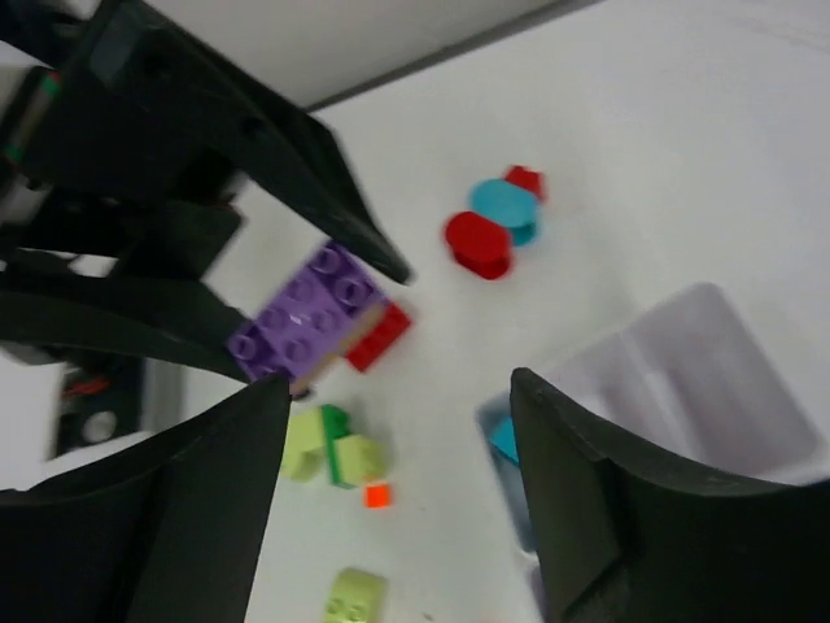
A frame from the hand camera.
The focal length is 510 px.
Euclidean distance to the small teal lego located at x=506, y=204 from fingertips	12.4 inches
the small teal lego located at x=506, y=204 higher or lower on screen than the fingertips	higher
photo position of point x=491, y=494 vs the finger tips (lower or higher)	lower
